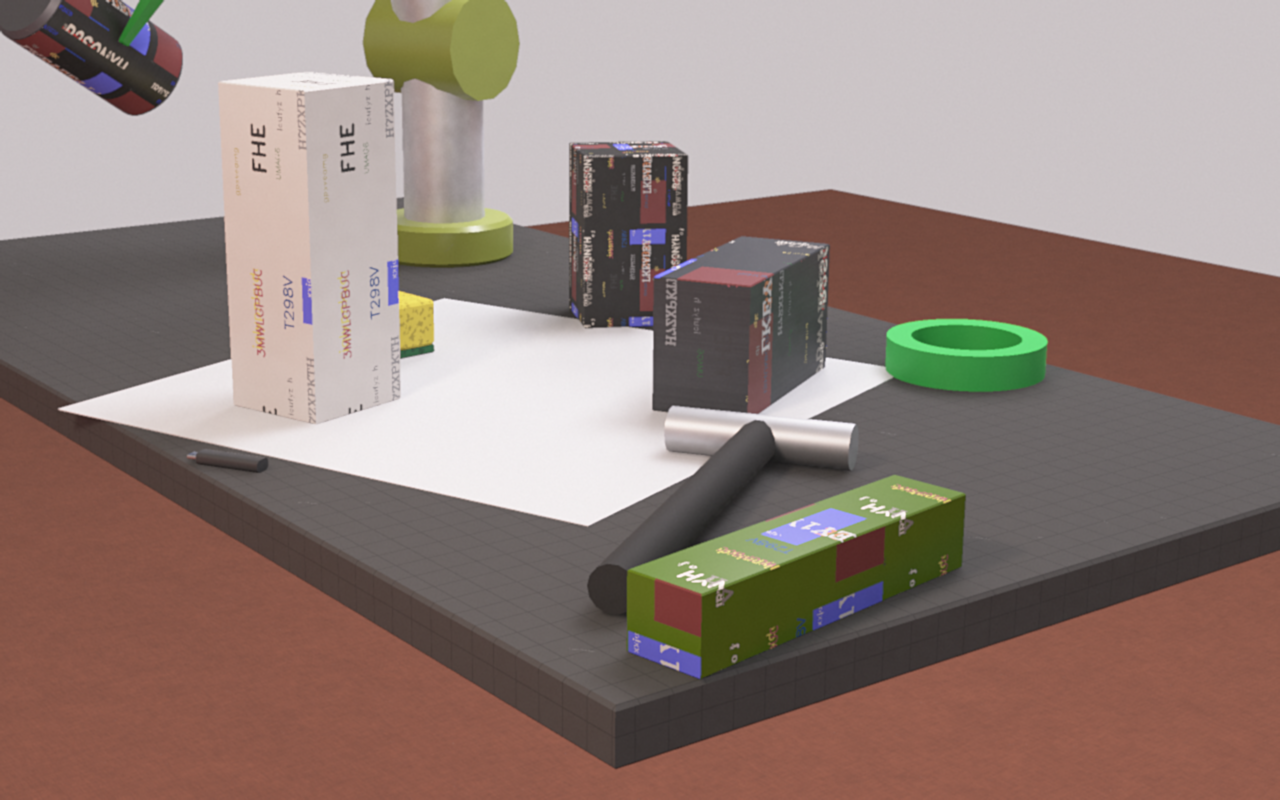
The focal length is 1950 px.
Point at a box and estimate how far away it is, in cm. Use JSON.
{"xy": [311, 243], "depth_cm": 117.4}
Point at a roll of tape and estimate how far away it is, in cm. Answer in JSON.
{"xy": [966, 366], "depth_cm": 129.1}
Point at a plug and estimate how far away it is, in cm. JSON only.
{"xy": [230, 460], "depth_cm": 111.2}
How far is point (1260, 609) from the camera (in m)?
3.314
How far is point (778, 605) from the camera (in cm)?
86.4
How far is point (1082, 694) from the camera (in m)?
2.966
